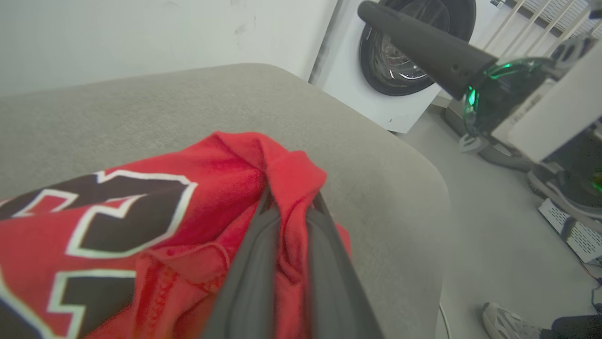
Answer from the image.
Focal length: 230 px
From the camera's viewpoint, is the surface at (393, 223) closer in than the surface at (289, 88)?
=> yes
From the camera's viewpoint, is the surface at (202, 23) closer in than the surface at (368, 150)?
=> no
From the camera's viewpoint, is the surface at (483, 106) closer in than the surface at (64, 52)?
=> yes
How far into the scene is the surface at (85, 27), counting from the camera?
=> ~366 millimetres
